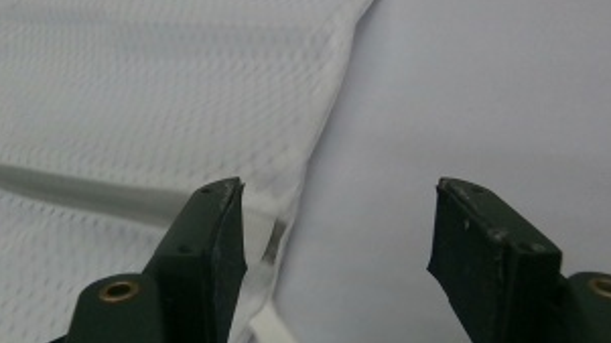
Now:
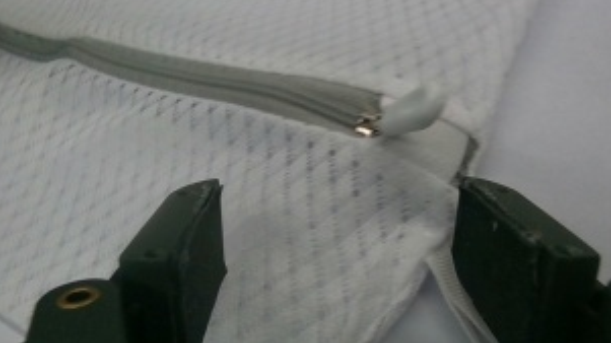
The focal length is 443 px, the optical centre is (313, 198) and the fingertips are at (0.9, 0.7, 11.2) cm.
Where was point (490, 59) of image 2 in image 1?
[297, 150]
